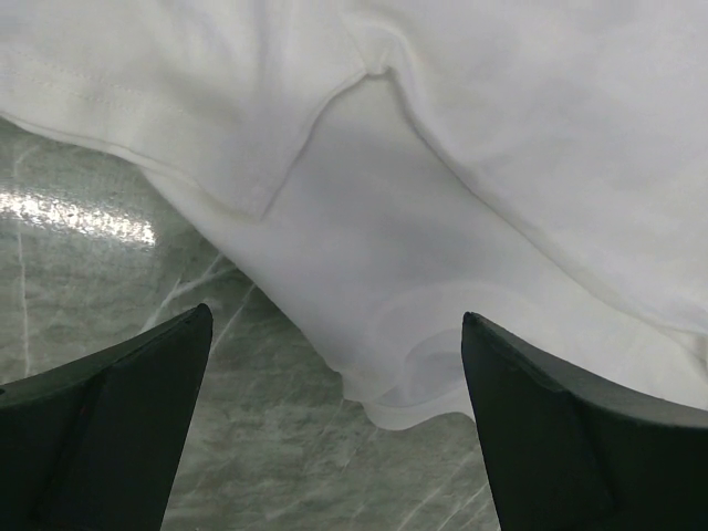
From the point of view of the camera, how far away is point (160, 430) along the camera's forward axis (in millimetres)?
111

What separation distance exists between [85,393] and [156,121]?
118 mm

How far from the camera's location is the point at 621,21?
0.199 m

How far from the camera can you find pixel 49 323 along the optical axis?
0.179 metres

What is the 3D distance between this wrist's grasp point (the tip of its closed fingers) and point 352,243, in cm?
6.0

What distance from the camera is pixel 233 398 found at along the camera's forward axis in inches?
8.41

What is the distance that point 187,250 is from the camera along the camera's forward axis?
0.603 ft

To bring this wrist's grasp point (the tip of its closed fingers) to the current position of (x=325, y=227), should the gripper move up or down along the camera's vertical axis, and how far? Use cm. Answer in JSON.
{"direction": "up", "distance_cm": 3.6}

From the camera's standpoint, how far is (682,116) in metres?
0.225

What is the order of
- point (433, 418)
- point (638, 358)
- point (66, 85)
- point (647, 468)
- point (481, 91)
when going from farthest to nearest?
1. point (638, 358)
2. point (433, 418)
3. point (481, 91)
4. point (66, 85)
5. point (647, 468)

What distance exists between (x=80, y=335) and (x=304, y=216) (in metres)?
0.109

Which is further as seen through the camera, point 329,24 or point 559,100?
point 559,100

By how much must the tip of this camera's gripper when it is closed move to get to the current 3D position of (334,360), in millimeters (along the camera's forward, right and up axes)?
(66, -3, -28)

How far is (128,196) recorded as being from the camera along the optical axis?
0.171 m

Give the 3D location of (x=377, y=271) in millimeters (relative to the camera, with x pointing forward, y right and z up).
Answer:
(210, 12, -2)

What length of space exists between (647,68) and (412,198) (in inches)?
5.31

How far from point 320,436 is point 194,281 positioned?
110mm

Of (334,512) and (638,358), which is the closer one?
(334,512)

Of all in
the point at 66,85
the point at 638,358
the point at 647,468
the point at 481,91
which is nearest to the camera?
the point at 647,468

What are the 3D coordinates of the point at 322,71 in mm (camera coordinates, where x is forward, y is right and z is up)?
(173, -12, 79)

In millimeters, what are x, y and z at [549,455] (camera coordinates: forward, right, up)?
(82, 38, -36)

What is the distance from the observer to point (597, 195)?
22.8 cm

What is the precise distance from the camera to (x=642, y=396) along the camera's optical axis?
0.078 meters

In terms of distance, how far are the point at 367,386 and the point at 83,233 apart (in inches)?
5.94

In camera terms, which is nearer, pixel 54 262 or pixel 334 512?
pixel 54 262

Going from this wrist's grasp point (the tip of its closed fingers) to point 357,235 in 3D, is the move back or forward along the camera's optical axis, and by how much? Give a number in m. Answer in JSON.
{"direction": "forward", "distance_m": 0.052}
